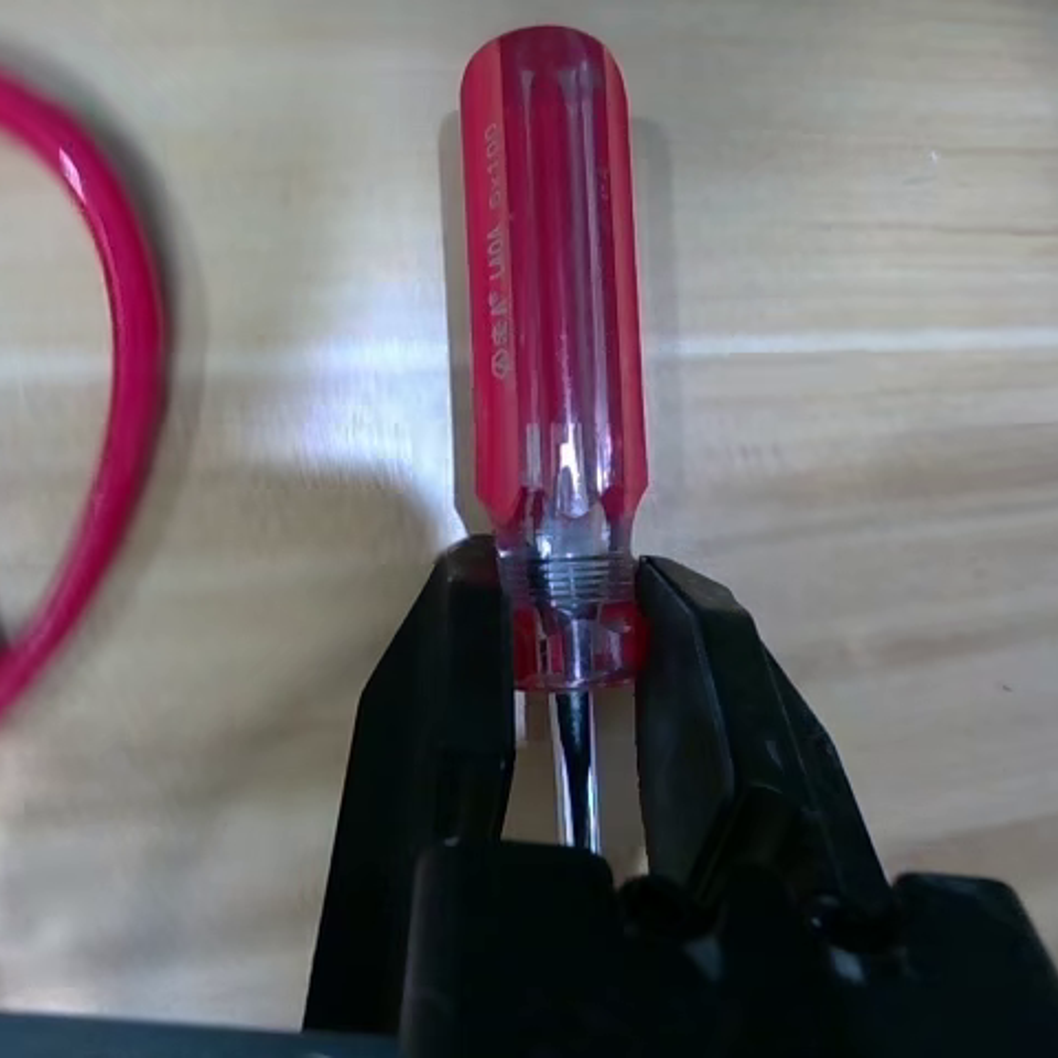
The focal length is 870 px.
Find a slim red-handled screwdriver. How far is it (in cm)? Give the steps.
Position in the image: (549, 289)
Edges: (477, 442), (642, 435)
Size in pixels = sqrt((642 - 477)**2 + (442 - 435)**2) = 165 px
Real size ~ 2.1 cm
Distance from the camera = focal length * real size / size in pixels = 870 * 2.1 / 165 = 11.1 cm
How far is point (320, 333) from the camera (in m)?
0.124
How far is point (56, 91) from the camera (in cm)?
12.1
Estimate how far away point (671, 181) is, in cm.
13.4
